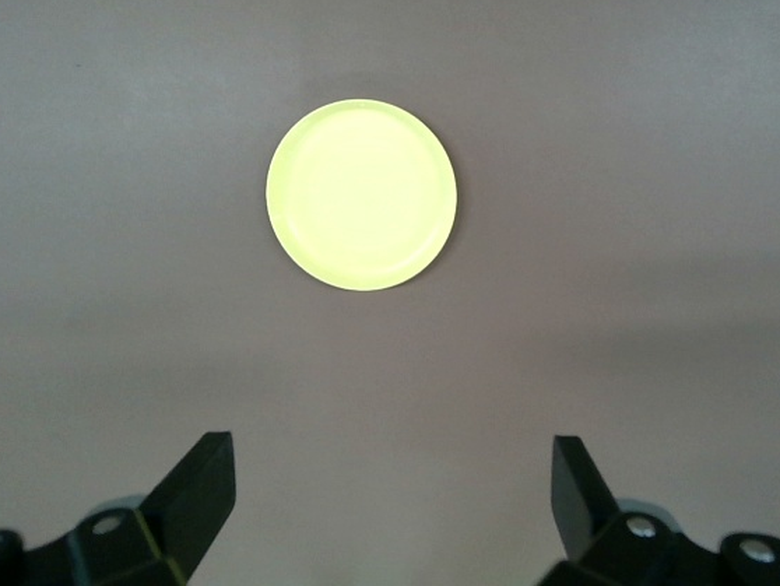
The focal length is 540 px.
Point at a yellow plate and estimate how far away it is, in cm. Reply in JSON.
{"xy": [362, 193], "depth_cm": 53.2}
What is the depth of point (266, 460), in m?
0.591
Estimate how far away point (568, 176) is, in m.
0.528
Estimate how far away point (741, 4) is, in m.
0.496
